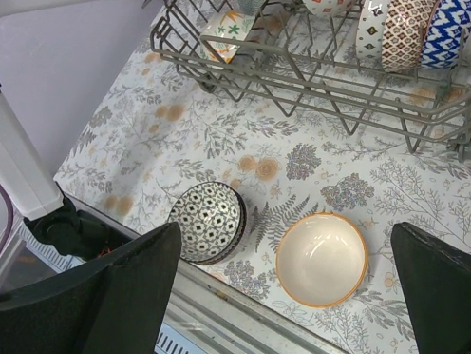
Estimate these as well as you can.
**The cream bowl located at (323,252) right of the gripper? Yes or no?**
yes

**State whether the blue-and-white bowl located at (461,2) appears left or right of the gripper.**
right

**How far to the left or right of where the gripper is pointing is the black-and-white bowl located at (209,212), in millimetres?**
left 108 mm

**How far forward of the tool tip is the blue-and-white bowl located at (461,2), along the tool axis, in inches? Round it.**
13 in

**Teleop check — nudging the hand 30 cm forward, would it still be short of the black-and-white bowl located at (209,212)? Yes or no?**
no

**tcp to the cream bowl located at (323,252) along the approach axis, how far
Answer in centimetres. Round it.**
15 cm

